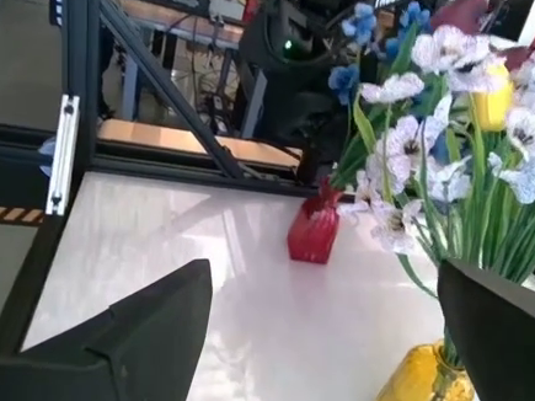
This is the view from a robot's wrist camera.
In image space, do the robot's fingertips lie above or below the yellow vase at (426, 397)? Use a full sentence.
In the camera image, the robot's fingertips are above the yellow vase at (426, 397).

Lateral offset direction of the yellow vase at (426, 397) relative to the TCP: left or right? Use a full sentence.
To grasp the yellow vase at (426, 397), the jaws have to slide right.

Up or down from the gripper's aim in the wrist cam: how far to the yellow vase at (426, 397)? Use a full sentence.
The end-effector-frame vertical offset from the gripper line to the yellow vase at (426, 397) comes out to 20.4 centimeters down.

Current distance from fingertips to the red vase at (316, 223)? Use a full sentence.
The red vase at (316, 223) is located 41.4 centimeters from the end effector's fingertips.

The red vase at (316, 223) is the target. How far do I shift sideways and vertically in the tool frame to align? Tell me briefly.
You'd move 2.7 centimeters right and 14.3 centimeters down.

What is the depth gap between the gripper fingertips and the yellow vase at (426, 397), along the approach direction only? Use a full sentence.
The yellow vase at (426, 397) lies ahead of the gripper tips, along the gripper axis, by 15.7 centimeters.

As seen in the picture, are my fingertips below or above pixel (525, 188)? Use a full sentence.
The fingertips appear below pixel (525, 188) in the picture.

